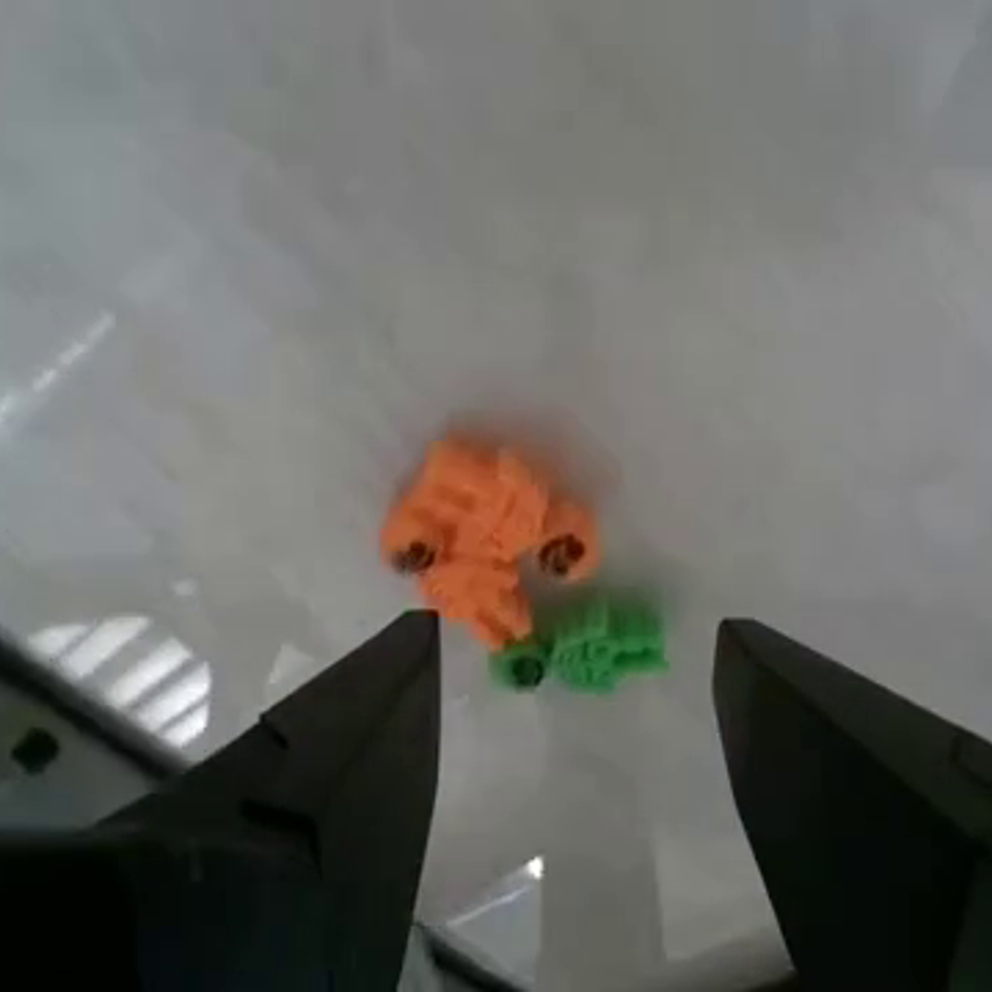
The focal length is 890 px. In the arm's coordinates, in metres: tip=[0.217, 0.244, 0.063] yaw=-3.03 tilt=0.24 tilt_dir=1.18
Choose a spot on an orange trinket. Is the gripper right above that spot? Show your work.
Orange trinket: at (480, 535)
Where the gripper would land: (590, 457)
Error right in the image ~ -0.018 m
Error up in the image ~ -0.014 m
Image right, in the arm's axes = (cos(yaw), sin(yaw)) = (cos(-3.03), sin(-3.03)) = (-0.994, -0.111)
Image up, in the arm's axes = (-sin(yaw), cos(yaw)) = (0.111, -0.994)
Move = error right * image right + error up * image up = -0.018 * (-0.994, -0.111) + (-0.014) * (0.111, -0.994) = (0.016, 0.016) m
New position = tip + move = (0.217, 0.244) + (0.016, 0.016) = (0.233, 0.260) m
Distance to move = sqrt(0.016**2 + 0.016**2) = 0.023 m
Lined up (within 0.02 m)? 0.023 >= 0.02, so no
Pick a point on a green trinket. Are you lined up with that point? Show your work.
Green trinket: at (585, 654)
Where the gripper would land: (590, 457)
Error right in the image ~ 0.002 m
Error up in the image ~ -0.039 m
Image right, in the arm's axes = (cos(yaw), sin(yaw)) = (cos(-3.03), sin(-3.03)) = (-0.994, -0.111)
Image up, in the arm's axes = (-sin(yaw), cos(yaw)) = (0.111, -0.994)
Move = error right * image right + error up * image up = 0.002 * (-0.994, -0.111) + (-0.039) * (0.111, -0.994) = (-0.006, 0.039) m
New position = tip + move = (0.217, 0.244) + (-0.006, 0.039) = (0.211, 0.283) m
Distance to move = sqrt((-0.006)**2 + 0.039**2) = 0.039 m
Lined up (within 0.02 m)? 0.039 >= 0.02, so no
